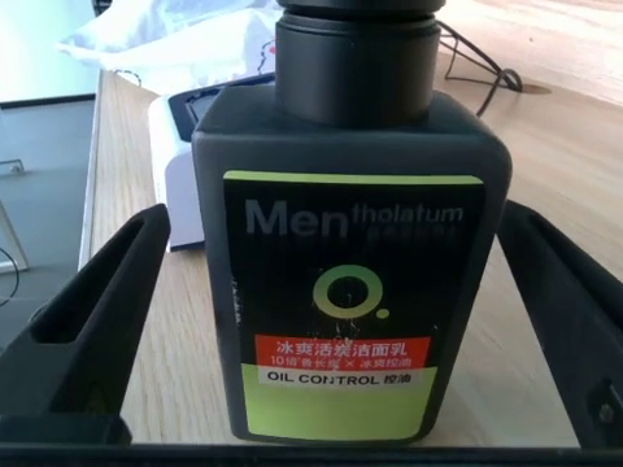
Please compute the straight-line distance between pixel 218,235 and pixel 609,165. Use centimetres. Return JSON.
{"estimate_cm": 33.4}

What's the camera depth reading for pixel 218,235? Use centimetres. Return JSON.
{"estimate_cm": 8.8}

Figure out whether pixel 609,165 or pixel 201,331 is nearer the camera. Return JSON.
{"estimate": "pixel 201,331"}

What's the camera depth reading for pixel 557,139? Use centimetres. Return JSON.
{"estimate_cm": 35.6}

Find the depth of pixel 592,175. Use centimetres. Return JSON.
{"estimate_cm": 30.1}

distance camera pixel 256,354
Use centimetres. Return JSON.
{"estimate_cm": 10.7}

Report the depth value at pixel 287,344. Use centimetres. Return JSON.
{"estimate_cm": 10.4}

